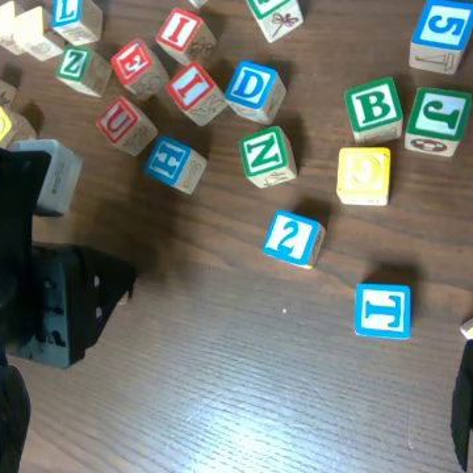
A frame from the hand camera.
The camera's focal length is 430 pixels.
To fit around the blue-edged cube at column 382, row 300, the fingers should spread 3.0 cm.
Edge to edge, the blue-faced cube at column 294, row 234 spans 3.4 cm.
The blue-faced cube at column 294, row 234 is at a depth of 27.0 cm.
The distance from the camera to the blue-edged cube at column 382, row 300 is 24.6 cm.
